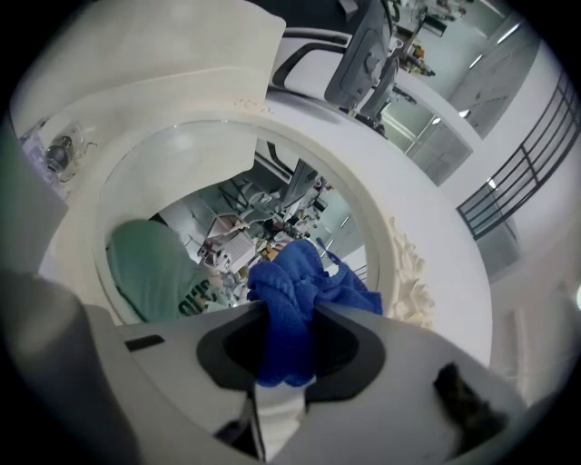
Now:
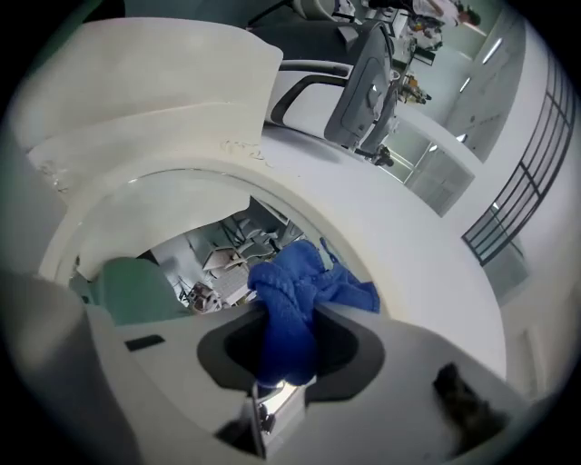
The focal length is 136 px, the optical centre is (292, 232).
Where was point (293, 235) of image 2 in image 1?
[295, 194]
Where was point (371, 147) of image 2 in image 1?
[371, 112]
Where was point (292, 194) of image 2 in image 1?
[302, 135]
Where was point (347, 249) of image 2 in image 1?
[344, 169]
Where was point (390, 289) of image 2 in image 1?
[377, 193]
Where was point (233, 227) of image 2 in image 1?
[235, 193]
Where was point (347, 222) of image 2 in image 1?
[344, 155]
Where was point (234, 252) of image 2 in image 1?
[236, 219]
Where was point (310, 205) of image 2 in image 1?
[316, 142]
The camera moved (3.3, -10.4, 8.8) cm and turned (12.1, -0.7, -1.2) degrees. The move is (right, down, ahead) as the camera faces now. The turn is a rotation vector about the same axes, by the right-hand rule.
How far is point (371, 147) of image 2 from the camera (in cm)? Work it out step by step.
Same point in image 1: (371, 112)
Lens distortion: too large to triangulate
Depth by eye ≈ 118.7 cm
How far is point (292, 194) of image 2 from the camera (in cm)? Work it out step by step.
Same point in image 1: (302, 135)
Lens distortion: too large to triangulate
Depth by eye ≈ 26.7 cm
